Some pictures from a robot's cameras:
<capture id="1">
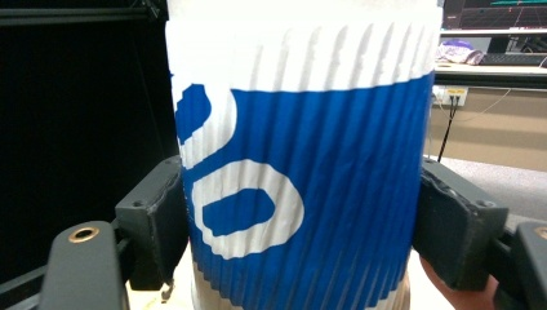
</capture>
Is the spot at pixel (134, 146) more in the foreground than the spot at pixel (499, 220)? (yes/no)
No
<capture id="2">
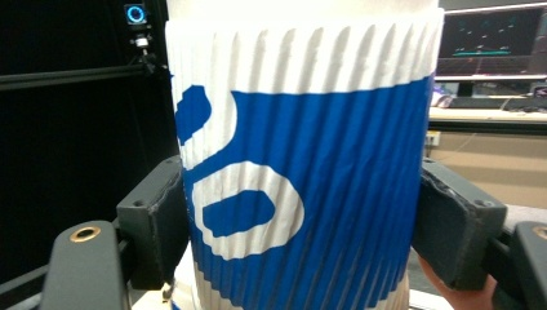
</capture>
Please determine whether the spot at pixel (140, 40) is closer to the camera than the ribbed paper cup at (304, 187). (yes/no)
No
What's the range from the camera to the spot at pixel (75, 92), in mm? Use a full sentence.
The distance between the lens and the spot at pixel (75, 92) is 945 millimeters.
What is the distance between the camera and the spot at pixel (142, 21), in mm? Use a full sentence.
The camera depth at the spot at pixel (142, 21) is 1113 millimeters.
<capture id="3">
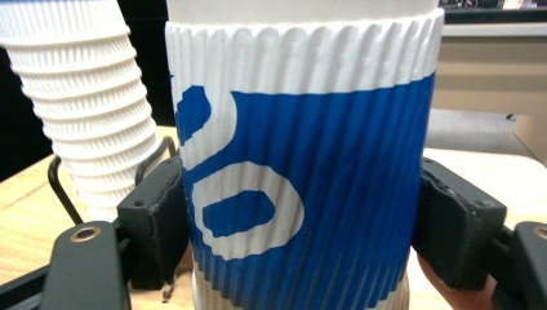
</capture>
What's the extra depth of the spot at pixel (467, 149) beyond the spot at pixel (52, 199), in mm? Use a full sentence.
The spot at pixel (467, 149) is more remote from the camera than the spot at pixel (52, 199) by 1315 millimeters.
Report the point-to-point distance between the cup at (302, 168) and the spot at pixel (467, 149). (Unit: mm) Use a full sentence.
Measured in 3D, the distance from the cup at (302, 168) to the spot at pixel (467, 149) is 2046 millimeters.
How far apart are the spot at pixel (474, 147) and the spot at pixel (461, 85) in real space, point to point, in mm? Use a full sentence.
The spot at pixel (474, 147) and the spot at pixel (461, 85) are 585 millimeters apart.
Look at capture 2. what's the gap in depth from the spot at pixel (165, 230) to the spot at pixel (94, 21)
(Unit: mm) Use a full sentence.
Along the optical axis, the spot at pixel (94, 21) lies beyond the spot at pixel (165, 230) by 902 millimeters.
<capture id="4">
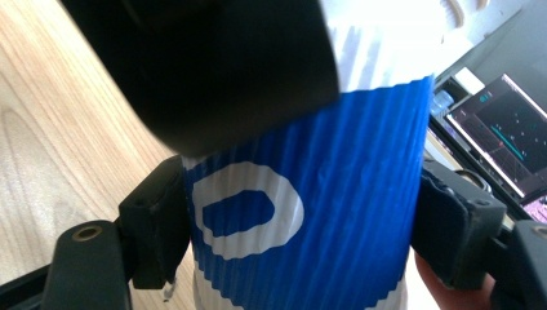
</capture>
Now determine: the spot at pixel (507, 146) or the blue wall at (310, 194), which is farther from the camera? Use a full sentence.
Looking at the spot at pixel (507, 146) and the blue wall at (310, 194), the one further back is the spot at pixel (507, 146).
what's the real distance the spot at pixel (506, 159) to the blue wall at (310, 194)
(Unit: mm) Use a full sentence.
In the real scene, the spot at pixel (506, 159) and the blue wall at (310, 194) are separated by 1952 millimeters, point to point.
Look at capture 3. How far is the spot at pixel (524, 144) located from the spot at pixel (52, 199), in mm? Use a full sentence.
distance from the spot at pixel (524, 144) to the spot at pixel (52, 199) is roughly 2320 millimeters
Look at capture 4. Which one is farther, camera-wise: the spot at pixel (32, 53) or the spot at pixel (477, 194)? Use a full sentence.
Between the spot at pixel (32, 53) and the spot at pixel (477, 194), the greater distance from the camera belongs to the spot at pixel (32, 53).
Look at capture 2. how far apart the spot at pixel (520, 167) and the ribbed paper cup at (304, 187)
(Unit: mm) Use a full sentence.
A string stretched from the spot at pixel (520, 167) to the ribbed paper cup at (304, 187) would measure 1586 millimeters.
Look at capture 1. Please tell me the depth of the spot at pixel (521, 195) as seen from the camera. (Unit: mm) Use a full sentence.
The picture puts the spot at pixel (521, 195) at a depth of 1589 millimeters.
